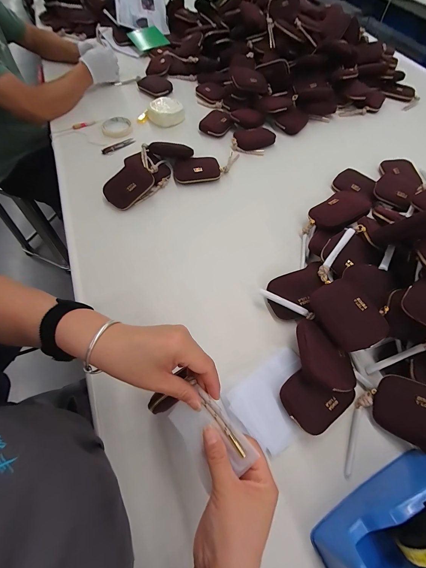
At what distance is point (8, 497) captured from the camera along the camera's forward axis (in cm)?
18.9

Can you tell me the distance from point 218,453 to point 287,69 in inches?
42.00

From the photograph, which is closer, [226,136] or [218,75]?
[226,136]

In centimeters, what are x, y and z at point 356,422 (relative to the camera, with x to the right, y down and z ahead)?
(22.5, 21.7, 39.7)

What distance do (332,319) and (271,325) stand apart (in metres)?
0.104

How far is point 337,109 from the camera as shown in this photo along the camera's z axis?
2.860 feet

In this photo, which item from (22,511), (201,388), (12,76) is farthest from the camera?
(12,76)

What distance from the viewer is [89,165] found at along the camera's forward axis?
28.21 inches

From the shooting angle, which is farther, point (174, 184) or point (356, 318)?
point (174, 184)

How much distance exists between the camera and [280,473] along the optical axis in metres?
0.381

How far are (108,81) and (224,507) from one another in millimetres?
1196

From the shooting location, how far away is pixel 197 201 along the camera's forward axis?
0.664m

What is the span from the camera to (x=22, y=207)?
42.53 inches

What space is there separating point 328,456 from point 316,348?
0.513 ft

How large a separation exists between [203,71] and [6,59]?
0.670 m

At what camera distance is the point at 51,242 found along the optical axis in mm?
1317

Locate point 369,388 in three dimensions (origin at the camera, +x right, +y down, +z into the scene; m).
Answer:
(0.257, 0.173, 0.416)

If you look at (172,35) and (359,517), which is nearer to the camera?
(359,517)

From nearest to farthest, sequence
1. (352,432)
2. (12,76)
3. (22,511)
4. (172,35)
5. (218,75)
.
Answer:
1. (22,511)
2. (352,432)
3. (12,76)
4. (218,75)
5. (172,35)

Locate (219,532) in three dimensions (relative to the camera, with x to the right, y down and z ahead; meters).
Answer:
(0.006, 0.211, 0.213)

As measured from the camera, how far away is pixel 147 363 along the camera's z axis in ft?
0.788

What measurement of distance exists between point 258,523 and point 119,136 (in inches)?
35.08

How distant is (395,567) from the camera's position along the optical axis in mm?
287
